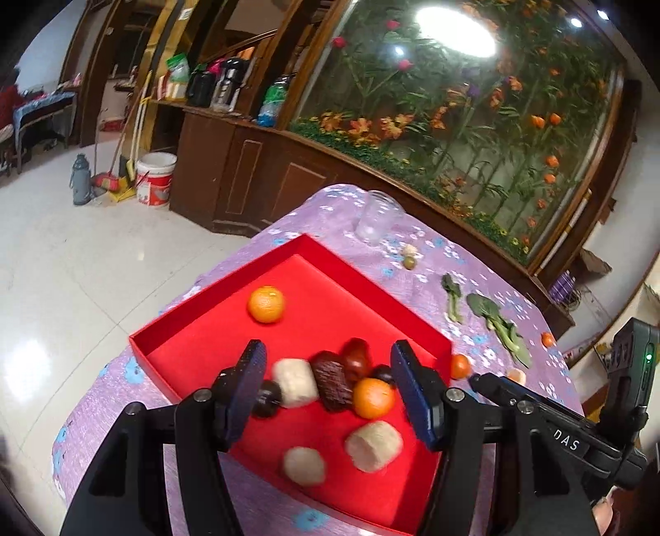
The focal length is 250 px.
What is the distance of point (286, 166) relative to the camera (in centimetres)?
134.3

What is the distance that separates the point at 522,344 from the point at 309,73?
1.519 metres

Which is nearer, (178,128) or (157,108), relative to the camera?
(157,108)

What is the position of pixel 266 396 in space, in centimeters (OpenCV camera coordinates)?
(-4.1, 7.8, 15.1)

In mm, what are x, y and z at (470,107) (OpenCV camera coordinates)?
(758, -914, 976)

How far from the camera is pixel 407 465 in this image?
0.169 m

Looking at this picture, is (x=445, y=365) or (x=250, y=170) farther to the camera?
(x=250, y=170)

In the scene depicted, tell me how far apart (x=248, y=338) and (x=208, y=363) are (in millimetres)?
42

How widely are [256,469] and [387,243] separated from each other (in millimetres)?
468

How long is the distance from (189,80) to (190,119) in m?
0.262

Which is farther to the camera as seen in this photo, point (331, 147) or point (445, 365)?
point (331, 147)

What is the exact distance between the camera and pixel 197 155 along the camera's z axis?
49.00 inches

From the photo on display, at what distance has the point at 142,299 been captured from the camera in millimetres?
956

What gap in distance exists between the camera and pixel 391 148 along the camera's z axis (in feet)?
4.070

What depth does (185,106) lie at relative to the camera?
1066mm

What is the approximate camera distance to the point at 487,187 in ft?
3.988

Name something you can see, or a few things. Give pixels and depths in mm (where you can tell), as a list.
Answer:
- brown date (332, 382): 180 mm
- purple flowered cloth (417, 289): 411 mm
- tangerine (373, 398): 182 mm
- dark plum (267, 398): 151 mm
- pale chunk (295, 382): 166 mm
- clear jar (378, 219)

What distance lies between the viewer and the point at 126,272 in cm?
100.4
